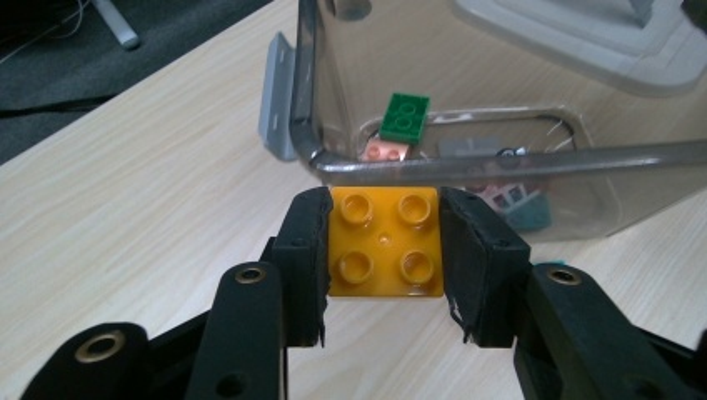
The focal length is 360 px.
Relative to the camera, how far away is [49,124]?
4.217 feet

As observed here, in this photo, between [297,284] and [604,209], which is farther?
[604,209]

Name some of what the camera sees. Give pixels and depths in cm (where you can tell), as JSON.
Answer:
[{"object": "yellow four-stud brick", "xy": [384, 244], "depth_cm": 10.6}, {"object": "clear grey bin", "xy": [501, 157]}, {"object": "green brick", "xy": [406, 115], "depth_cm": 29.2}, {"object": "pink brick", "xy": [384, 152]}]

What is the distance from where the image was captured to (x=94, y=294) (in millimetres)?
271

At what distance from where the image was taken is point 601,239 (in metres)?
0.257

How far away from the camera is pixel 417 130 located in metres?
0.287

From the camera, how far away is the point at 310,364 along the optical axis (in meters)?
0.234

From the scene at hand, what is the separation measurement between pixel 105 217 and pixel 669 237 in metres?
0.435

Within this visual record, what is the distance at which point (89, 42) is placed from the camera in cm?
150.0

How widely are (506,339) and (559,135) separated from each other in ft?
0.907

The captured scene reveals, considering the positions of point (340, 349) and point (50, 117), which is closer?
point (340, 349)

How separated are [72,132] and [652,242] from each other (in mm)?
511

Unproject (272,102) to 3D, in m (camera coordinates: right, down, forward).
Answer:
(-0.044, -0.053, 0.196)

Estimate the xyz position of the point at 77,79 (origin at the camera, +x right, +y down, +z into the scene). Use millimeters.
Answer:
(-1071, -471, 1393)

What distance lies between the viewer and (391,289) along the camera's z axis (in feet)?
0.330

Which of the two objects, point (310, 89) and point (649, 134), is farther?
point (649, 134)

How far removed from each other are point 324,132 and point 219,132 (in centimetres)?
18.7

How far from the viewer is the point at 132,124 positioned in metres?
0.355
